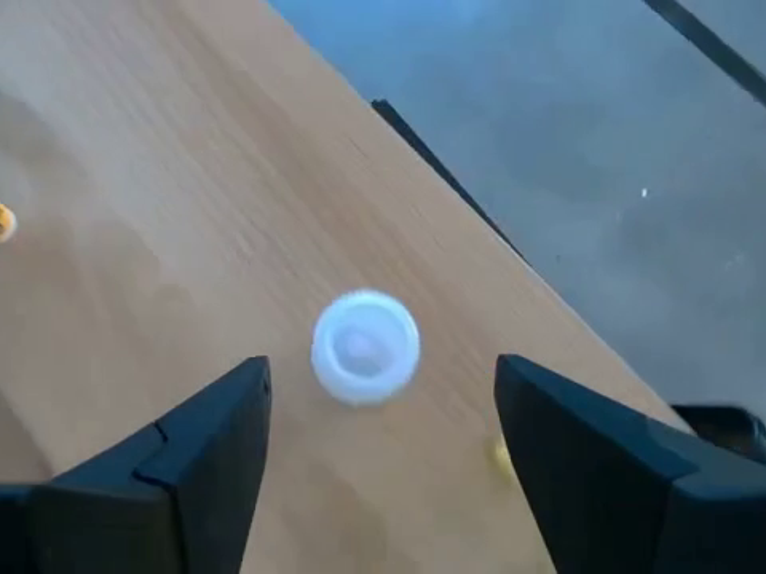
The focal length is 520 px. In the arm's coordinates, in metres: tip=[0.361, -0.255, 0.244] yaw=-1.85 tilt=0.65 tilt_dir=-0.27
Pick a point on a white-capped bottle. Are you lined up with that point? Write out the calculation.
White-capped bottle: pixel (366, 345)
Where the gripper would land if lowered vertically: (380, 395)
Offset right in the image ~ -0.004 m
Offset up in the image ~ 0.014 m
Image right, in the arm's axes = (cos(yaw), sin(yaw)) = (cos(-1.85), sin(-1.85)) = (-0.276, -0.961)
Image up, in the arm's axes = (-sin(yaw), cos(yaw)) = (0.961, -0.276)
Move = offset right * image right + offset up * image up = -0.004 * (-0.276, -0.961) + 0.014 * (0.961, -0.276) = (0.015, 0.000) m
New position = tip + move = (0.361, -0.255) + (0.015, 0.000) = (0.376, -0.255) m
Length of the move = sqrt(0.015**2 + 0.000**2) = 0.015 m
Lined up (within 0.02 m)? 0.015 < 0.02, so yes
